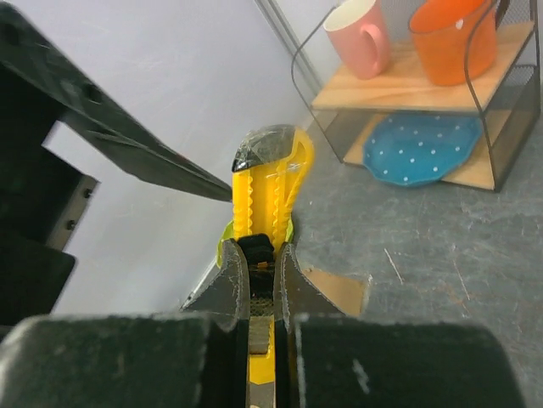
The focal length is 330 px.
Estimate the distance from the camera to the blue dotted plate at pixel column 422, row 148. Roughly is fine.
58 cm
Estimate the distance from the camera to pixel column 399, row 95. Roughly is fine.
48 cm
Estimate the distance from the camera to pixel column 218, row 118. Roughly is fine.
77 cm
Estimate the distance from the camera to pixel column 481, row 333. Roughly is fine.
3 cm
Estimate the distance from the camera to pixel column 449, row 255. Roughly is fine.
48 cm
